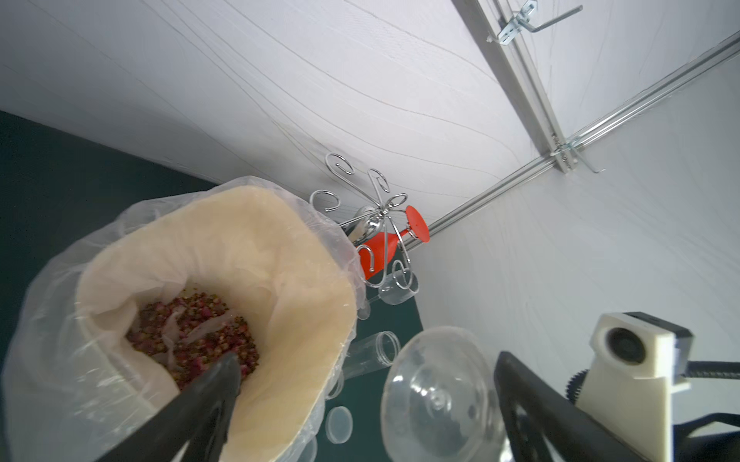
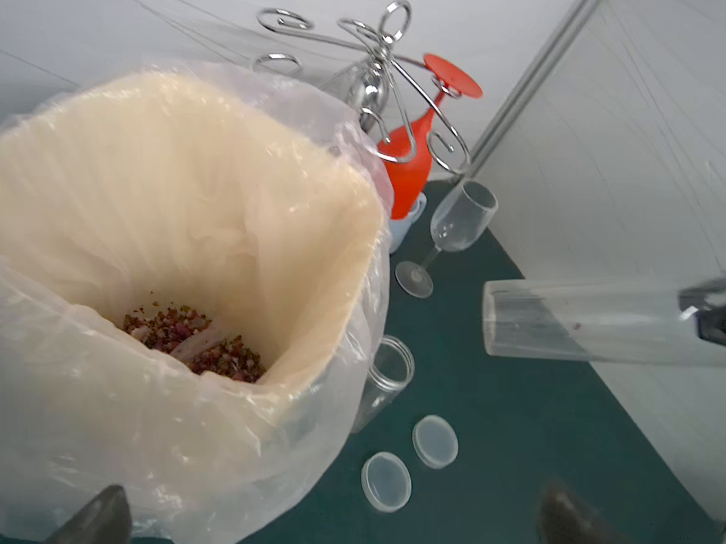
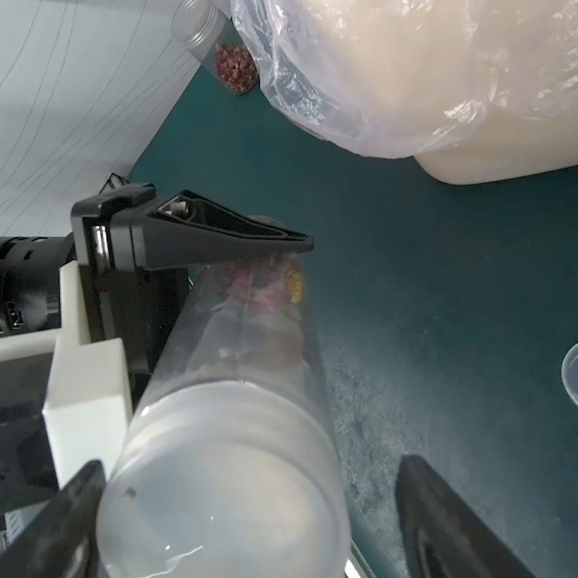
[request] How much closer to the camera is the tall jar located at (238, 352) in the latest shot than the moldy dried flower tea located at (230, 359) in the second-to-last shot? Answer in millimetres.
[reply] 342 mm
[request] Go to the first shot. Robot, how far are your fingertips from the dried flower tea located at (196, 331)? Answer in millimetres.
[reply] 401 mm
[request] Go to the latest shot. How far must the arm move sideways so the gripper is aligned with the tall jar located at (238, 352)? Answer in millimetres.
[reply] 4 mm to the left
